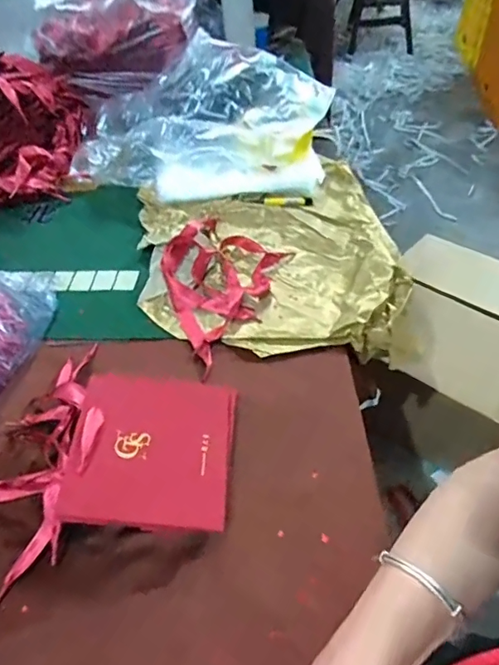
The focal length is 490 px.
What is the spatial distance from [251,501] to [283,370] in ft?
0.492

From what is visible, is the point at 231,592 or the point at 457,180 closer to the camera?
the point at 231,592

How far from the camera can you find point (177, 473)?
43.7cm

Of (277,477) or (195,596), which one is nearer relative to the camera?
(195,596)

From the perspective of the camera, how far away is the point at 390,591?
0.896 ft

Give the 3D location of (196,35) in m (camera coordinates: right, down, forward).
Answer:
(-0.099, -0.551, 0.899)

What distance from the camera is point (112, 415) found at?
18.12 inches

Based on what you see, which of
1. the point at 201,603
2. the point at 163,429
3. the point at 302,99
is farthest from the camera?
the point at 302,99

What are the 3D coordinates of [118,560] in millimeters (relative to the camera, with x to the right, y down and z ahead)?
(-113, 198, 420)

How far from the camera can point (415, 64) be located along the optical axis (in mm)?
2340

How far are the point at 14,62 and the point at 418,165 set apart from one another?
4.627 ft

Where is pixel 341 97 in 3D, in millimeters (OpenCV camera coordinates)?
(398, -1013, 2092)

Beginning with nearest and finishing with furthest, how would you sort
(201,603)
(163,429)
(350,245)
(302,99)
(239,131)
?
(201,603)
(163,429)
(350,245)
(239,131)
(302,99)

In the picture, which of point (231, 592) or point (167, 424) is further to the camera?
point (167, 424)

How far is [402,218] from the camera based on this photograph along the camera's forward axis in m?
1.597

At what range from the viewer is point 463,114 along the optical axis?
2057 mm

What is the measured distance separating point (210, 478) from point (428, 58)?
261.2cm

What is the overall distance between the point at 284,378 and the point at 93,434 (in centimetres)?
20.8

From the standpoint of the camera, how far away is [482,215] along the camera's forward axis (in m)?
1.567

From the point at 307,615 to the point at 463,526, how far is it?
6.30 inches

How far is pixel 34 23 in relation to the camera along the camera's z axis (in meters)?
0.928

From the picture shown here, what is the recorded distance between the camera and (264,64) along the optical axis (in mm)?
850

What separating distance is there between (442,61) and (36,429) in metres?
2.652
